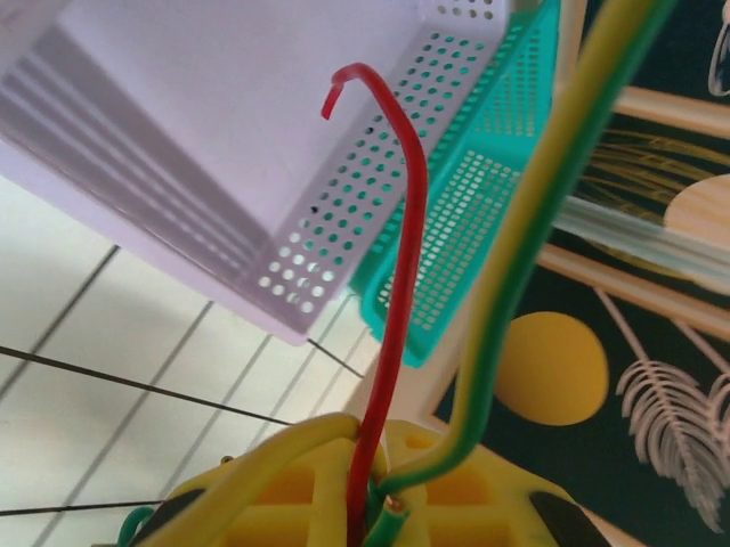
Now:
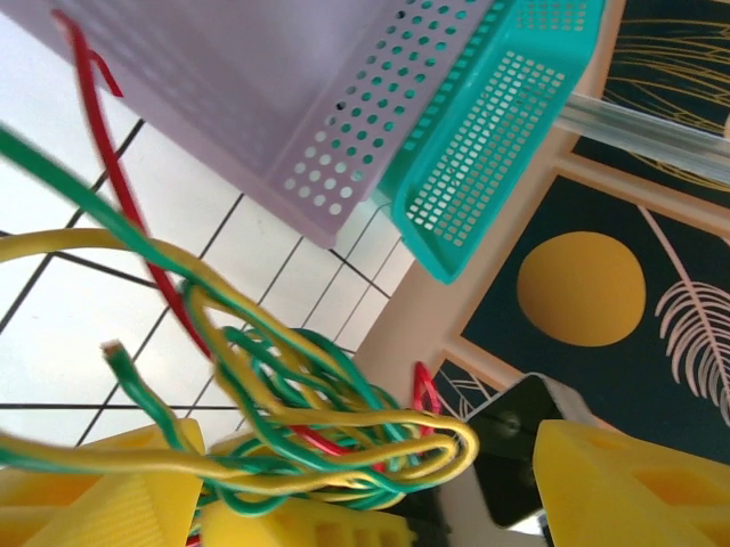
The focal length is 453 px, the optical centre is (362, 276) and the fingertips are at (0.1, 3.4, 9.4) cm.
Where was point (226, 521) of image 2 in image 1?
out of view
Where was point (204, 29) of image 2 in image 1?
[188, 153]
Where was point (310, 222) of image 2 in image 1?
[282, 325]
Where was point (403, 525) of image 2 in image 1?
out of view
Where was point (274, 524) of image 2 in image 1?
out of view
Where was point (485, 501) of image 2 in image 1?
out of view
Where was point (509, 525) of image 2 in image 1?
out of view
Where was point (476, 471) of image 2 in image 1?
out of view
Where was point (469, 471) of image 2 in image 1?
out of view
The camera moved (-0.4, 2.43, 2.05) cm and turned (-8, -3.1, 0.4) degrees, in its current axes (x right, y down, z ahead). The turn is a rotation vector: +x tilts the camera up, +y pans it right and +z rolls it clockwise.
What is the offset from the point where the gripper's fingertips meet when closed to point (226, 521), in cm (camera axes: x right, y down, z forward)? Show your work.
Match in image 1: out of view, so can't triangulate
Depth ≈ 10.9 cm
Right of the camera = (x - centre x) · depth / focal length = (226 - 362) · 10.9 / 453 = -3.3 cm
Down from the camera = (y - centre y) · depth / focal length = (521 - 276) · 10.9 / 453 = 5.9 cm
Offset = (right, down, depth) - fingertips = (-3.3, 5.9, 10.9) - (0.1, 3.4, 9.4) = (-3.4, 2.5, 1.5) cm
Would the fingertips close on that exact spot? no
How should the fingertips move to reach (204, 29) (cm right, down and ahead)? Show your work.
Match in image 1: (188, 153)
Lens distortion: small
With the camera's turn undone = (188, 153) rotated by (8, 3.1, -0.4) degrees = (207, 86)
Disparity in y = 86 - 29 = 57 px
Pixels from centre = 86 - 276 = -190 px
Depth = (focal length · move down - pixels from centre · move ahead) / disparity = (453 · 2.43 - (-190) · 2.05) / 57 = (1100.79 - (-389.5)) / 57 = 1490.29 / 57 = 26.1 cm
Right of the camera ≈ -9.2 cm
Down from the camera ≈ -14.4 cm
Offset = (right, down, depth) - fingertips = (-9.2, -14.4, 26.1) - (0.1, 3.4, 9.4) = (-9.3, -17.8, 16.7) cm
Would the fingertips close on that exact spot? no
